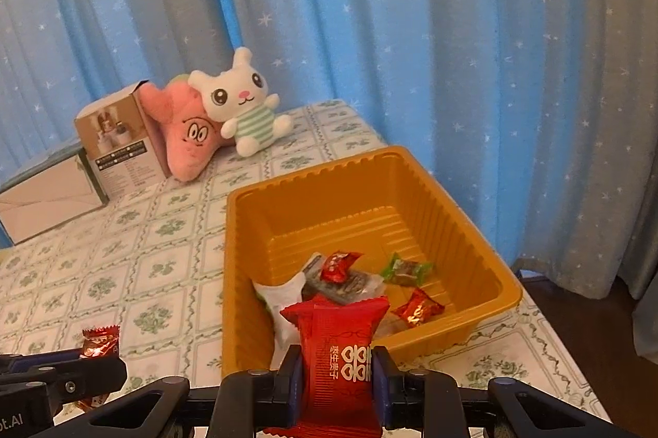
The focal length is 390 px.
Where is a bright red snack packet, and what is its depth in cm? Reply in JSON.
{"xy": [336, 265], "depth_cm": 34.7}
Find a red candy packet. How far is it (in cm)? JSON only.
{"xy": [336, 335], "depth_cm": 13.4}
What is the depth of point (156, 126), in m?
0.644
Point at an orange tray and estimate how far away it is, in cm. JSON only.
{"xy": [377, 204], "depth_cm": 46.6}
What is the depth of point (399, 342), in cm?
24.3
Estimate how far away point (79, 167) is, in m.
0.596
